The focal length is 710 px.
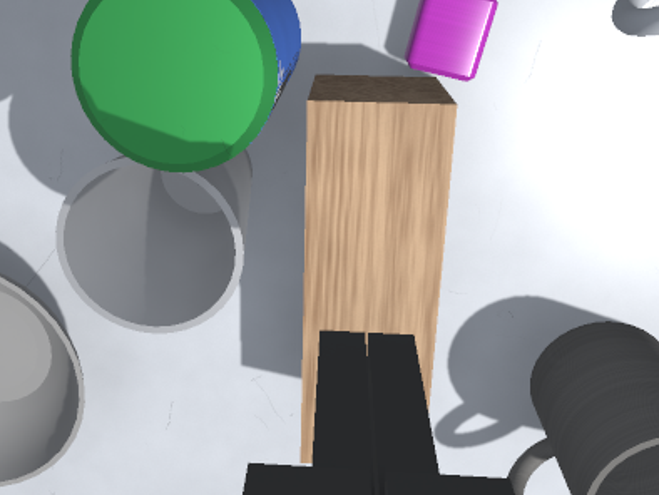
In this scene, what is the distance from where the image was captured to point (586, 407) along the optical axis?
329mm

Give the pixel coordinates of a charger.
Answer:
(450,27)

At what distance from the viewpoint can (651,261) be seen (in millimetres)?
365

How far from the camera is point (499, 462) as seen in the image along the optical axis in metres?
0.414

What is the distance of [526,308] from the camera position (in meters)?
0.377

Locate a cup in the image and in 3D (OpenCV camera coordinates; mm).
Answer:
[156, 241], at (-79, -3, 319)

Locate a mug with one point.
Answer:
(658, 489)

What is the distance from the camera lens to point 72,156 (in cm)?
35.2

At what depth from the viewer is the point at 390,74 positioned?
333mm

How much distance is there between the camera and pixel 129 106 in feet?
0.719

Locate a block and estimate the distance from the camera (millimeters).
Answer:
[373,214], 286 millimeters

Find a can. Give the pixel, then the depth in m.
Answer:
[184, 61], 0.213 m

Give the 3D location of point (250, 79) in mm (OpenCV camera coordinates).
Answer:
(-25, -52, 215)

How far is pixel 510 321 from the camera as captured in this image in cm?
38.0
